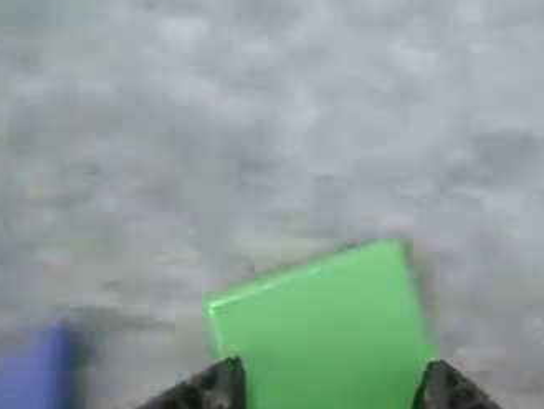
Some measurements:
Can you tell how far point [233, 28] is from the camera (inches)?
4.9 inches.
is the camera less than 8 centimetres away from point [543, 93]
No.
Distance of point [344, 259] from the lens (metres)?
0.125 metres.
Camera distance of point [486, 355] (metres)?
0.133 metres.
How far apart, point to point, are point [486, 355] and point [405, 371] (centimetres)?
1.8 centimetres.
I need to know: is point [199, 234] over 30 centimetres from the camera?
No.
